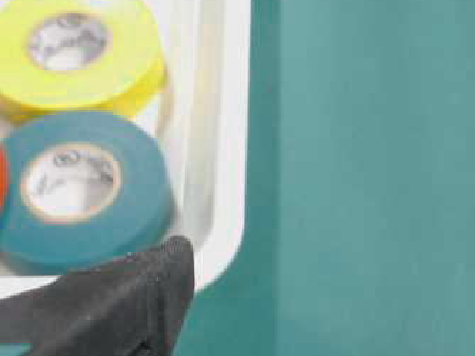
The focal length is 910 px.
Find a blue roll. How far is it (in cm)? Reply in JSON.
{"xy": [89, 201], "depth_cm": 35.9}
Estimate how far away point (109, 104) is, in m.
0.367
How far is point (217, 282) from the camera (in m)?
0.342
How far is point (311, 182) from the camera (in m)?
0.370
